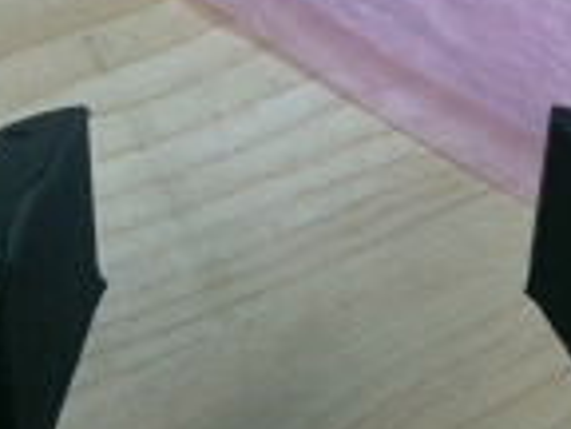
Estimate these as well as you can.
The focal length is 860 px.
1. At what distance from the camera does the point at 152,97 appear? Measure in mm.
Somewhere near 161 mm.
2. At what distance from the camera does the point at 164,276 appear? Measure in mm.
Somewhere near 144 mm.
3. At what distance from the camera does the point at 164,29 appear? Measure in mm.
Somewhere near 169 mm.
